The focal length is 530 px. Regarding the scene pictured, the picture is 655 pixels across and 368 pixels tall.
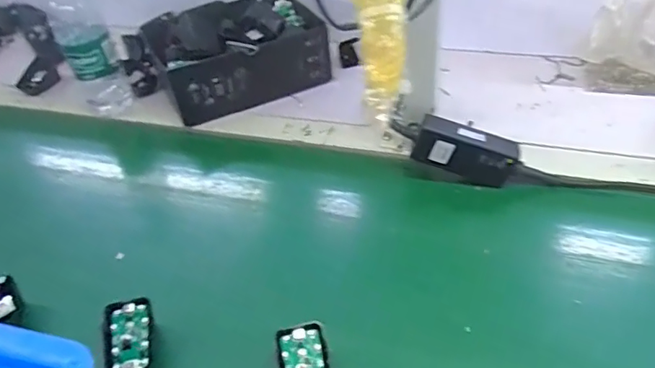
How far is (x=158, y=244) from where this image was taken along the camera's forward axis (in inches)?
30.82

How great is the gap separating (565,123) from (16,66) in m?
1.016

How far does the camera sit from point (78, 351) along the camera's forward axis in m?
0.313

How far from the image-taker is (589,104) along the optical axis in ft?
2.324

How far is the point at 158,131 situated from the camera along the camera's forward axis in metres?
0.918

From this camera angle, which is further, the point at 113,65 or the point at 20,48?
the point at 20,48

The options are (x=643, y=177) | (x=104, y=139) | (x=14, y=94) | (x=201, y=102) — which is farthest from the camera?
(x=14, y=94)

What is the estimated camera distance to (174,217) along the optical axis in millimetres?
791

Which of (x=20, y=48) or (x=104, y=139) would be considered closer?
(x=104, y=139)

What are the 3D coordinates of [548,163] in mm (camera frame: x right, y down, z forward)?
(252, -23, 596)

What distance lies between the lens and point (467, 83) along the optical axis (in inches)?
30.71

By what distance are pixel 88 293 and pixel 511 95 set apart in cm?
64.8

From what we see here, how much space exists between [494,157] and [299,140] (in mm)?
261

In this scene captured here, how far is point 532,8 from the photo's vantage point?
2.481 ft

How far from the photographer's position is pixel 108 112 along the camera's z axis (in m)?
0.815

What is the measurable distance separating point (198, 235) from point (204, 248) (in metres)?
0.023

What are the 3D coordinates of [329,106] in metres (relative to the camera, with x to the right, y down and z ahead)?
(0.003, -0.115, 0.780)

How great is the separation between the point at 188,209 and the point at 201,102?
0.162 meters

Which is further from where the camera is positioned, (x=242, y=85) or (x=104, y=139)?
(x=104, y=139)

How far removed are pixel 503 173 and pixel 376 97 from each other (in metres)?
0.469

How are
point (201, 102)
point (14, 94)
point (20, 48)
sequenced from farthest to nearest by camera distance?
point (20, 48), point (14, 94), point (201, 102)

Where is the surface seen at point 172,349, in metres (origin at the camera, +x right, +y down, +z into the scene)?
(-0.230, 0.246, 0.783)

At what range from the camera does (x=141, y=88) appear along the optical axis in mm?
850
